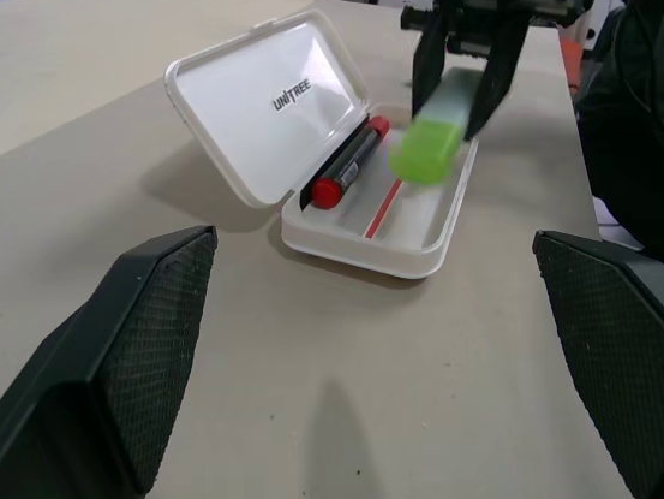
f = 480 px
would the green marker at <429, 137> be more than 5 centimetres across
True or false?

False.

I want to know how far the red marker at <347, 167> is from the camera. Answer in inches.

Roughly 11.2 inches.

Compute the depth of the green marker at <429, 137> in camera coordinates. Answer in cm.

Its depth is about 24.7 centimetres.

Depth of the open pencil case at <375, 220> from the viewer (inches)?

10.7 inches.

